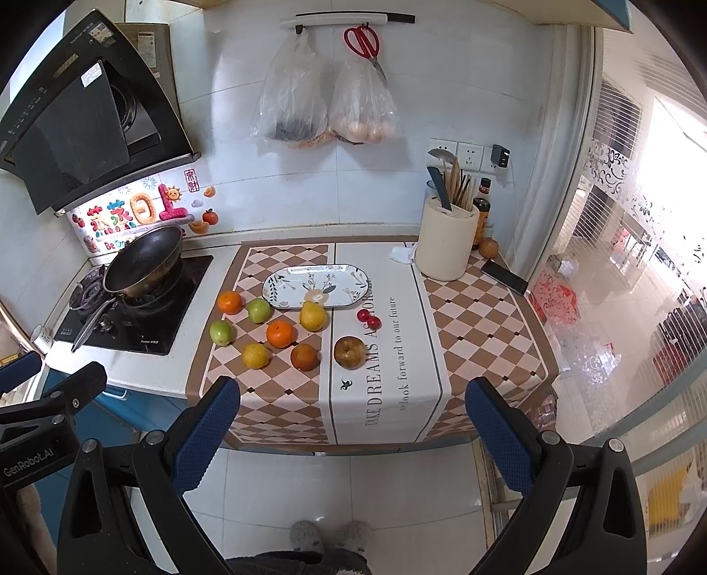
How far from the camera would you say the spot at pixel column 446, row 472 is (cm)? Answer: It's 102.9 centimetres away.
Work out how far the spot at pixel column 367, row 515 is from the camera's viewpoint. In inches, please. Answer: Estimated at 35.4 inches.
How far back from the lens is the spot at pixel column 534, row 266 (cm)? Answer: 76.2 centimetres or so.
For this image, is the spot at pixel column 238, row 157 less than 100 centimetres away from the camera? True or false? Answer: true
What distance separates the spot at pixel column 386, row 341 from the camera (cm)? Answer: About 60.7 centimetres from the camera.
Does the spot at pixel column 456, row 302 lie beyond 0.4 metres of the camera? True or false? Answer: true
